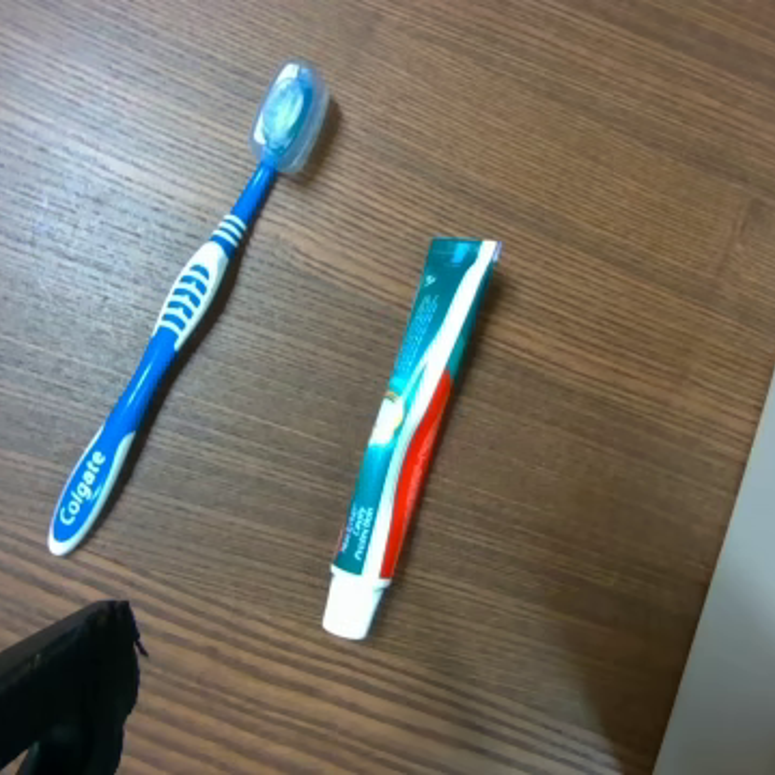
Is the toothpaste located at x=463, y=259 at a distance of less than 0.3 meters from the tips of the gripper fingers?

yes

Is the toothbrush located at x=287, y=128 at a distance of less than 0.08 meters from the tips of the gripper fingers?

no

